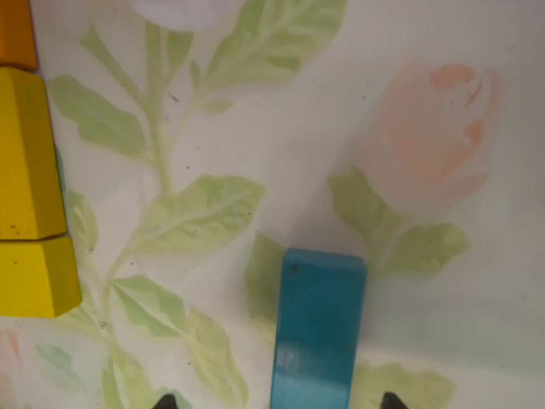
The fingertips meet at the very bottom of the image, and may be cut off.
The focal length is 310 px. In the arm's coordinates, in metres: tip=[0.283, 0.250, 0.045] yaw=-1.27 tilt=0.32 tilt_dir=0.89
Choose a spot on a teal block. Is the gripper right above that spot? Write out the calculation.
Teal block: at (315, 361)
Where the gripper would land: (288, 370)
Gap right in the picture: about 0.010 m
Gap up in the picture: about 0.004 m
Picture right, in the arm's axes = (cos(yaw), sin(yaw)) = (cos(-1.27), sin(-1.27)) = (0.296, -0.955)
Picture up, in the arm's axes = (-sin(yaw), cos(yaw)) = (0.955, 0.296)
Move = gap right * picture right + gap up * picture up = 0.010 * (0.296, -0.955) + 0.004 * (0.955, 0.296) = (0.007, -0.008) m
New position = tip + move = (0.283, 0.250) + (0.007, -0.008) = (0.290, 0.242) m
Distance to move = sqrt(0.007^2 + (-0.008)^2) = 0.011 m
Lined up (within 0.02 m)? 0.011 < 0.02, so yes
